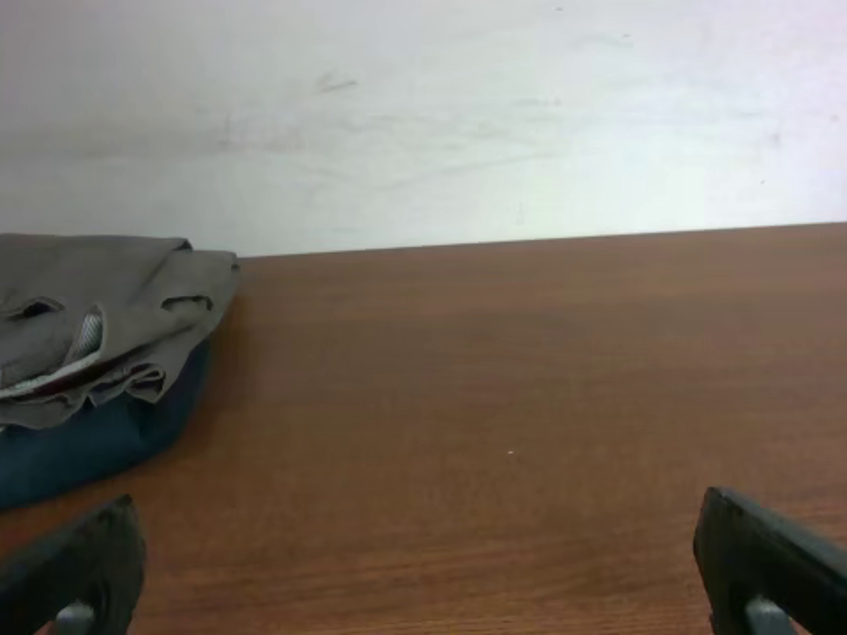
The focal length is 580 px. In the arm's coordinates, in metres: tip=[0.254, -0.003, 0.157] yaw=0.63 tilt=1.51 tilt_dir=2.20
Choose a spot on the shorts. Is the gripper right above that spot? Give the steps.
Shorts: at (25, 327)
Spot straight below the gripper: below the picture
Error right in the picture ≈ -0.260 m
Error up in the picture ≈ 0.250 m
Picture right, in the arm's axes = (cos(yaw), sin(yaw)) = (cos(0.63), sin(0.63)) = (0.808, 0.589)
Picture up, in the arm's axes = (-sin(yaw), cos(yaw)) = (-0.589, 0.808)
Move = error right * picture right + error up * picture up = -0.260 * (0.808, 0.589) + 0.250 * (-0.589, 0.808) = (-0.357, 0.049) m
Goal = tip + move = (0.254, -0.003) + (-0.357, 0.049) = (-0.103, 0.046) m
Length of the move = sqrt((-0.357)^2 + 0.049^2) = 0.360 m
Lined up (within 0.02 m)? 0.360 >= 0.02, so no
